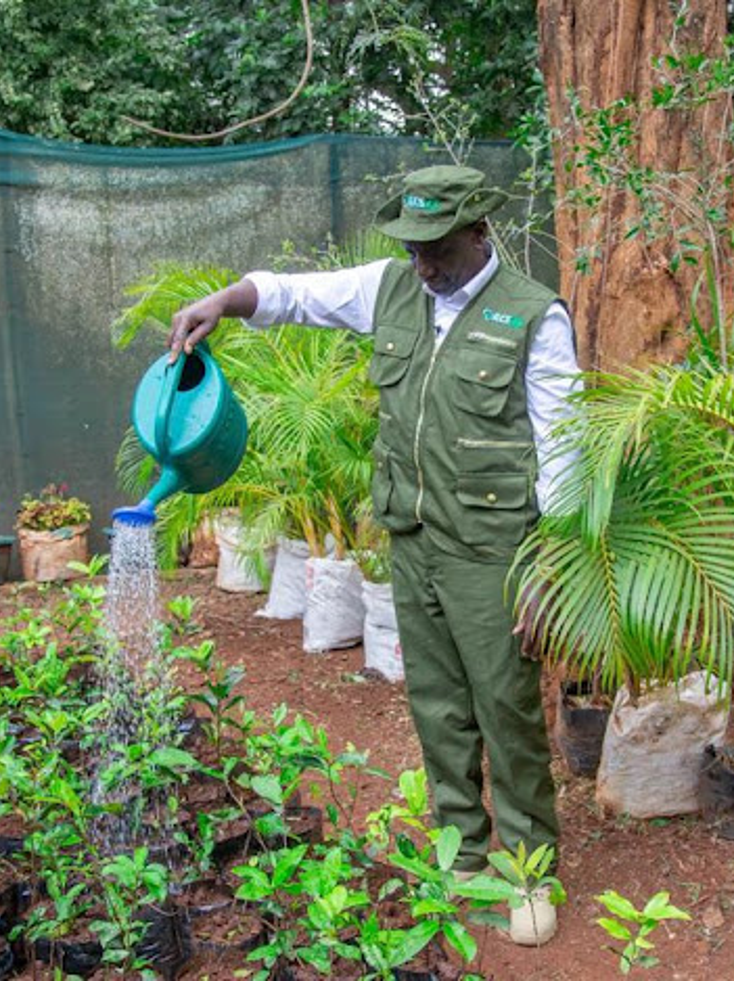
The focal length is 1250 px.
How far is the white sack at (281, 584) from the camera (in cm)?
579.3
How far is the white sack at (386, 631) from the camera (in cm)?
491.0
